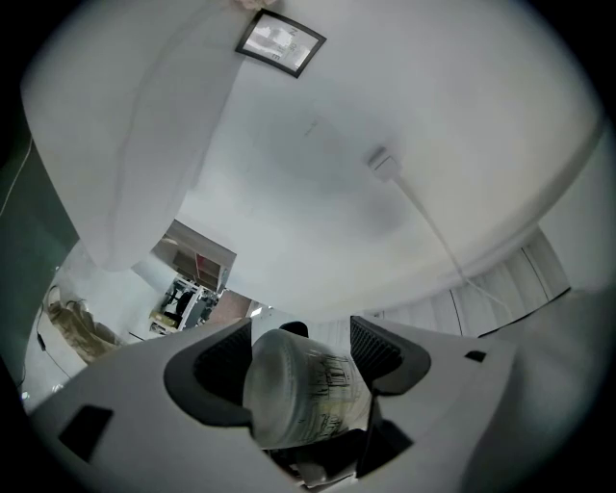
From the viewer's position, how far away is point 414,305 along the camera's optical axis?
113.8 centimetres

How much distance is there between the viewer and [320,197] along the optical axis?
58.1 centimetres

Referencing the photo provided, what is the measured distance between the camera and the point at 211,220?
792 mm

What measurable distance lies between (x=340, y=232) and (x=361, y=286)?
0.591m

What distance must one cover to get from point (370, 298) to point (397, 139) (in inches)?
47.58

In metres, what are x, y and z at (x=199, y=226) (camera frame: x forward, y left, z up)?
(0.856, 0.731, 0.140)

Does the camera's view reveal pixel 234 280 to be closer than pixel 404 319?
No

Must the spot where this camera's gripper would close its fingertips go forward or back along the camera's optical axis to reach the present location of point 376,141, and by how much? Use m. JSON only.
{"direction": "forward", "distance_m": 0.270}

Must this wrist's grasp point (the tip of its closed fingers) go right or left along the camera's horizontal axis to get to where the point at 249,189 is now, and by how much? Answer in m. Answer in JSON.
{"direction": "left", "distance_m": 0.262}

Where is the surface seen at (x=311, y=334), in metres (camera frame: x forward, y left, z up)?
(2.252, -0.077, -1.492)

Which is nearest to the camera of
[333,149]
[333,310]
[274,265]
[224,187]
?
[333,149]

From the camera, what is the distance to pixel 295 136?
41.4 centimetres

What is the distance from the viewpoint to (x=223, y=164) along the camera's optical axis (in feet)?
1.687

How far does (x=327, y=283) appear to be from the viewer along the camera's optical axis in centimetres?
111.5

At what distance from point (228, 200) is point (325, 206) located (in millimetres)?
482

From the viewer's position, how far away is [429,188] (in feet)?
1.458

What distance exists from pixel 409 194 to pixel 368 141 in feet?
0.885

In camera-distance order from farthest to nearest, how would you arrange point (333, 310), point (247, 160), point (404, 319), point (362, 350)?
point (333, 310) → point (404, 319) → point (247, 160) → point (362, 350)

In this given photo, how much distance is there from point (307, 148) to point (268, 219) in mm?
390

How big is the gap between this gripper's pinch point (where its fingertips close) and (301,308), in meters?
1.755

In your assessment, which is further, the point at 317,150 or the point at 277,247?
the point at 277,247

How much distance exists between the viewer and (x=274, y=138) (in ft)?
1.394

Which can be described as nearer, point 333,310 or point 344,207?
point 344,207

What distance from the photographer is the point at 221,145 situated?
0.454 meters

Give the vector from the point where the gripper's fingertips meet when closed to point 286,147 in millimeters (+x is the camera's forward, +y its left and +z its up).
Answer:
(337, 80, 402)

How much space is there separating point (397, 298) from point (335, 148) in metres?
1.309

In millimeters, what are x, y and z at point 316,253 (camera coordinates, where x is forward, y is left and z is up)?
(858, -56, -39)
